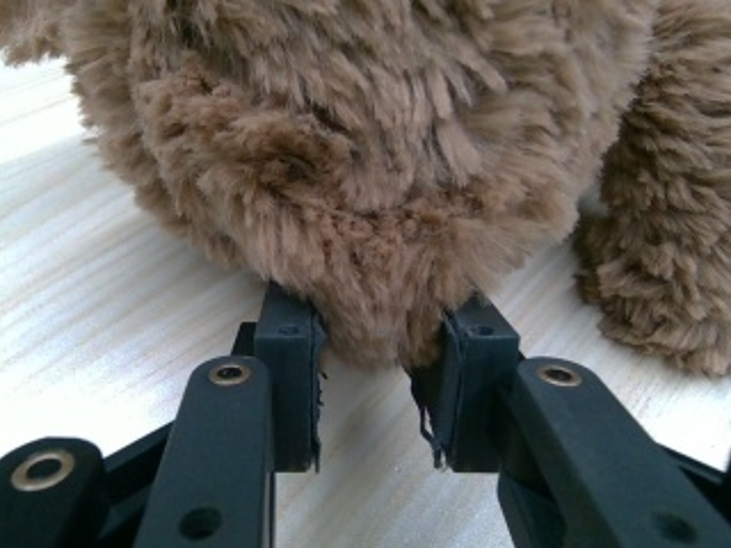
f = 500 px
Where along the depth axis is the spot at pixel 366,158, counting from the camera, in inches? 3.1in.
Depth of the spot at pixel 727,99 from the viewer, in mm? 136mm.
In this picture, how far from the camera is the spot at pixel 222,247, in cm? 9.5cm.
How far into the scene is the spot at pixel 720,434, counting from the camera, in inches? 5.3in.
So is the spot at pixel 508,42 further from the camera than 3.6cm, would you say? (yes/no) Yes.
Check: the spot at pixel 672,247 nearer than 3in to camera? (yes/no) No.
